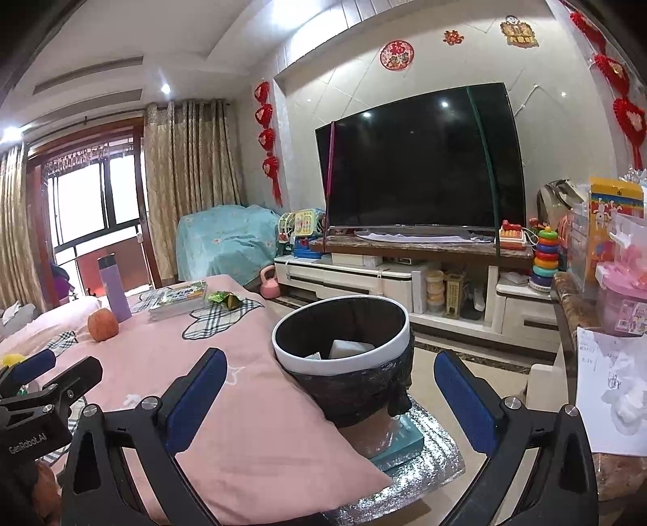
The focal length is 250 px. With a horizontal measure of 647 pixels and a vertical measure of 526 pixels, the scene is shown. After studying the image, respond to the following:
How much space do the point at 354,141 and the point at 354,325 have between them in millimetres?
1236

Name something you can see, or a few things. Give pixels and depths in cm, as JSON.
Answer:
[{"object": "bin", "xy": [344, 364], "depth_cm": 27.0}]

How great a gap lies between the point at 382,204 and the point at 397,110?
0.55 metres

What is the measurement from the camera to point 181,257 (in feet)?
7.04

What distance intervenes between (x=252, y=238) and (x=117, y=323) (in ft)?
4.92

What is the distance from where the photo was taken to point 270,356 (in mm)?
334

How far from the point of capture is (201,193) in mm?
2358

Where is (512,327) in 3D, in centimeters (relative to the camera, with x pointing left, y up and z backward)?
(-74.7, -20.1, -80.0)

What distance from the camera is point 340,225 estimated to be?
63.00 inches

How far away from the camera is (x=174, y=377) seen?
0.999 feet

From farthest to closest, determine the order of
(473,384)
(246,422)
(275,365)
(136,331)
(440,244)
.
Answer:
(440,244) > (136,331) > (275,365) > (246,422) > (473,384)

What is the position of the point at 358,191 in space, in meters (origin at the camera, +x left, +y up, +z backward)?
(-0.180, 0.516, -1.431)

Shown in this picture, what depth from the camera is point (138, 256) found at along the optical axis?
9.851ft

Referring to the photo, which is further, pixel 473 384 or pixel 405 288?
pixel 405 288

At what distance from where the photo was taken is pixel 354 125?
125.9 cm

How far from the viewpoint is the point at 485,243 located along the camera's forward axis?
0.95m

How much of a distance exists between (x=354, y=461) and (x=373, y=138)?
4.653 feet

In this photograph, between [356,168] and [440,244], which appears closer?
[440,244]
